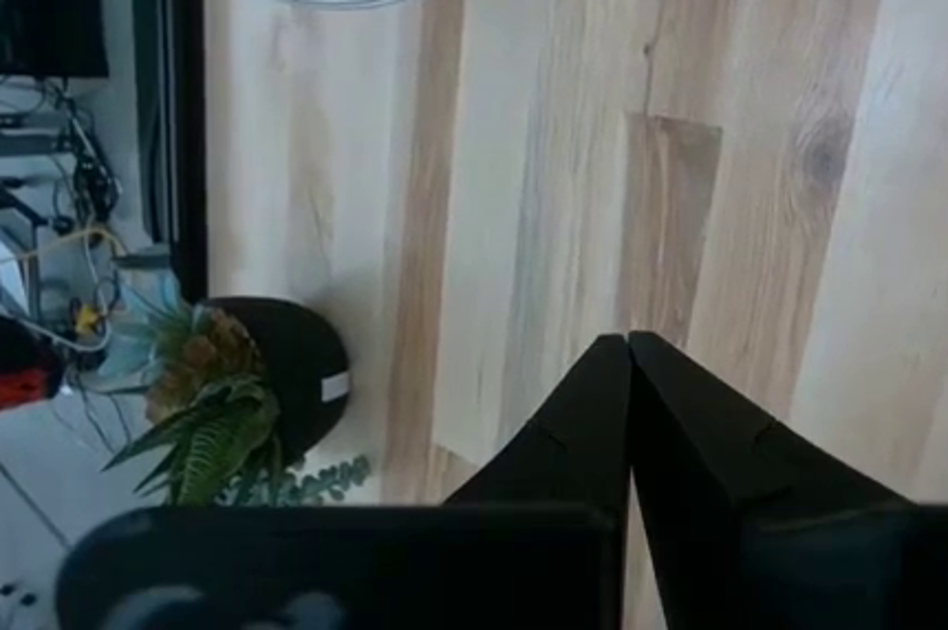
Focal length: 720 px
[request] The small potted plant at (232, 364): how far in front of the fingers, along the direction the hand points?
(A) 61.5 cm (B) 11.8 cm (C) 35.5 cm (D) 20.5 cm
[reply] D
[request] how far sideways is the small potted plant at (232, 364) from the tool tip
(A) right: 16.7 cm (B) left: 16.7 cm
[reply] B
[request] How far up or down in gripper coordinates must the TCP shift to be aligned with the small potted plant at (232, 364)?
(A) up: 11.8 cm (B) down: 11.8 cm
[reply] B
